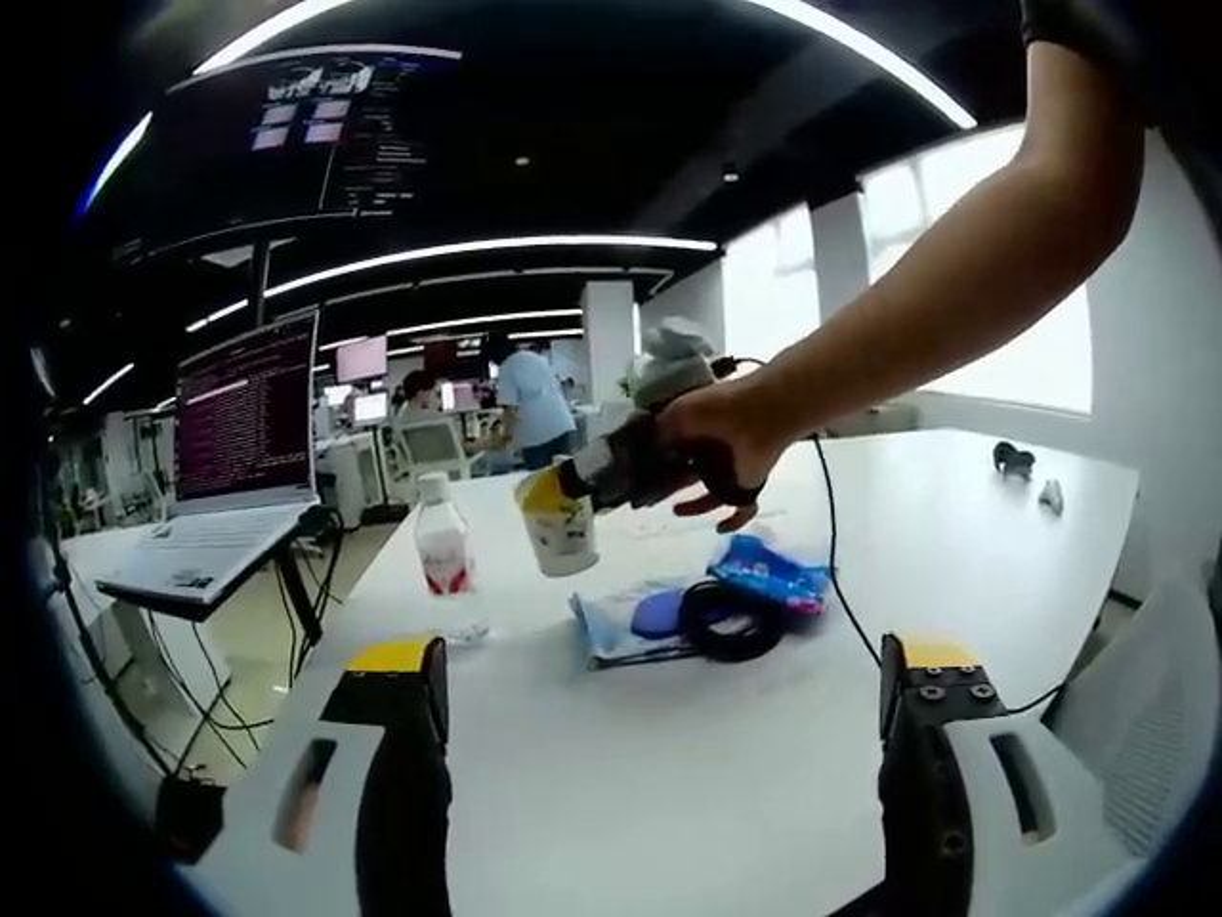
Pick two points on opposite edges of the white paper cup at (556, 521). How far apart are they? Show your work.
Physical span ≈ 5.8 cm
Edge pixels: (528, 531), (592, 510)
Span in the image = sqrt((592 - 528)^2 + (531 - 510)^2) = 67 px
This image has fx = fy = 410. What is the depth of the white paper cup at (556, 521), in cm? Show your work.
Depth = focal length * physical span / span in the image = 410 * 5.8 / 67 = 35.5 cm
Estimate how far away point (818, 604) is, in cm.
36.0
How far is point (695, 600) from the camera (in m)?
0.401
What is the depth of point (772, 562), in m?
0.432
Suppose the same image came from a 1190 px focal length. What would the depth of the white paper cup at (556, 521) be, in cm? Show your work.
Depth = focal length * physical span / span in the image = 1190 * 5.8 / 67 = 103.0 cm
